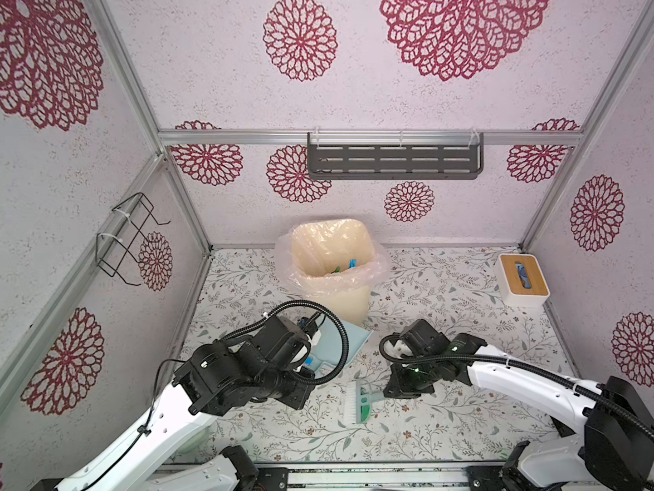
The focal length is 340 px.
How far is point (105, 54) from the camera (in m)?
0.758
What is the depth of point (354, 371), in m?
0.938
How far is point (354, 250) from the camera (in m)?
0.956
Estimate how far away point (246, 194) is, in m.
1.105
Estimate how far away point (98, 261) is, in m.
0.697
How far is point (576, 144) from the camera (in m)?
0.957
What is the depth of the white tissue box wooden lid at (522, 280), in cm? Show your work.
Endpoints: (498, 280), (546, 280)
True span ≈ 15.2 cm
Apparent span = 546 - 498 = 48 px
Depth = focal length * true span / apparent span = 340 * 15.2 / 48 = 107.7 cm
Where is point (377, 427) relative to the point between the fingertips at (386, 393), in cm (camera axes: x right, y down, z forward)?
-1.8, 9.8, 4.2
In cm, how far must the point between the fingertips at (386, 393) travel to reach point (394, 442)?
13.0
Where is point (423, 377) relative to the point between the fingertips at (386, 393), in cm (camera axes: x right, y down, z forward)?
6.4, -7.2, -11.3
